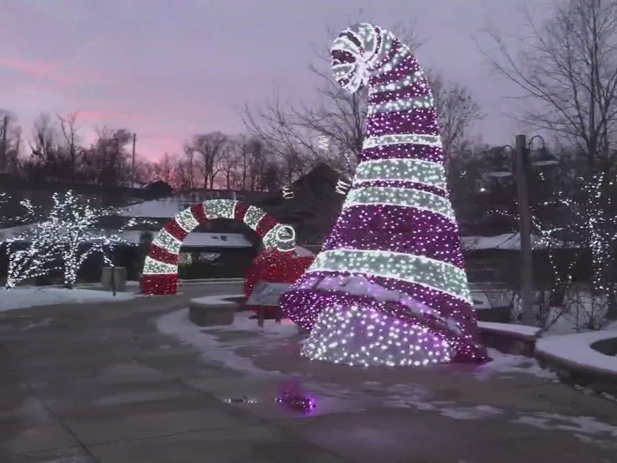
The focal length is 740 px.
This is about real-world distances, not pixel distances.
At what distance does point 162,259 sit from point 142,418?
24540 mm

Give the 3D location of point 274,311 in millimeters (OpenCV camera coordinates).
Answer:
(-883, 2046, 19097)

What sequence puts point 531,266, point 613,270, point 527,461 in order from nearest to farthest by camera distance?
point 527,461 → point 531,266 → point 613,270

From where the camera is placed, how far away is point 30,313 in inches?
906

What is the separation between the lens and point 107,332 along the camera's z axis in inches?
683

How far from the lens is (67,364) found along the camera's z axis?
1207cm

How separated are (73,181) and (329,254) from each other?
2682 inches

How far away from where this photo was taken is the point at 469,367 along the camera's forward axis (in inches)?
418

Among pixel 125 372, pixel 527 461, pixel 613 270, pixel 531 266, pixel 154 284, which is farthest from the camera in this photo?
pixel 154 284

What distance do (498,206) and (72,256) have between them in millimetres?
22786

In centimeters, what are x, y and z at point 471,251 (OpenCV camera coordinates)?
(510, 62, 2290)

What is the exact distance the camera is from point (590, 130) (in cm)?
2195

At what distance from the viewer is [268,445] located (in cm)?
644

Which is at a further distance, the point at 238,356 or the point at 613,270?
the point at 613,270

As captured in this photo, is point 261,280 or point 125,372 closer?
point 125,372

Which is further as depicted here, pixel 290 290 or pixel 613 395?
pixel 290 290

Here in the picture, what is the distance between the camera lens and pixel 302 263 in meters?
20.3

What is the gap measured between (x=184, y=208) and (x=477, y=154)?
35257 mm

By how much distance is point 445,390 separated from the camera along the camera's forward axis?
8.91 metres

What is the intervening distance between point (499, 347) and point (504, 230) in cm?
1389

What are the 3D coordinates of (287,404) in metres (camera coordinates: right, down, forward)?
(-0.23, 1.91, 8.18)

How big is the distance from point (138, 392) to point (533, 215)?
12.6 meters

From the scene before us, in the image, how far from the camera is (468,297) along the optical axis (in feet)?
35.8
